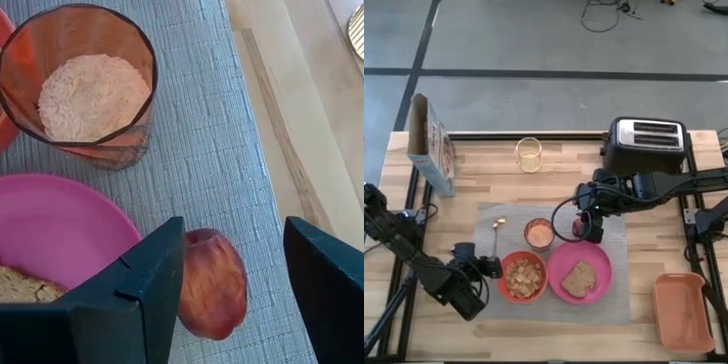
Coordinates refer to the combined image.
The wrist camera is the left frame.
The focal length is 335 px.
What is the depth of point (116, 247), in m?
0.27
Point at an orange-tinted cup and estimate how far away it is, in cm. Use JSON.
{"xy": [77, 83], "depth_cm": 22.3}
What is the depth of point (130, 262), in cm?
7.3
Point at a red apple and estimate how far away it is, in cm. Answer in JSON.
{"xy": [213, 282], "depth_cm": 23.0}
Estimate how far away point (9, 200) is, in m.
0.26
